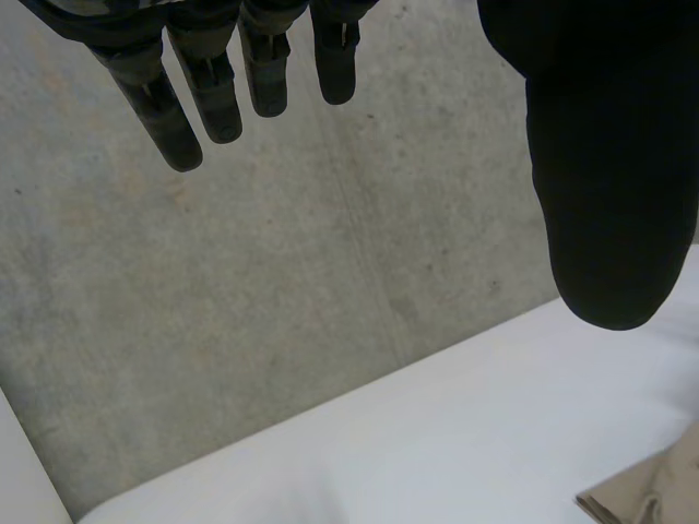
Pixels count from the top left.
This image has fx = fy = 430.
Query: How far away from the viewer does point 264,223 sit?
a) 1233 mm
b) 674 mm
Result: b
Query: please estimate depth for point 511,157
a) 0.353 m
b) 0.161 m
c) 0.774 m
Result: c
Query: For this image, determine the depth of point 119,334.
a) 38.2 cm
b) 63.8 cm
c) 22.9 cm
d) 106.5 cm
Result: b
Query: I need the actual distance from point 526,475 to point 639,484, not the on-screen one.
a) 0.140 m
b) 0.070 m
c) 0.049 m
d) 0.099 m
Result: d
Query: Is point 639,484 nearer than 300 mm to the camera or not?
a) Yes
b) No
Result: b
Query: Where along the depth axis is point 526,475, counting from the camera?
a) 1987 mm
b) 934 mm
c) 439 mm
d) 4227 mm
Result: c
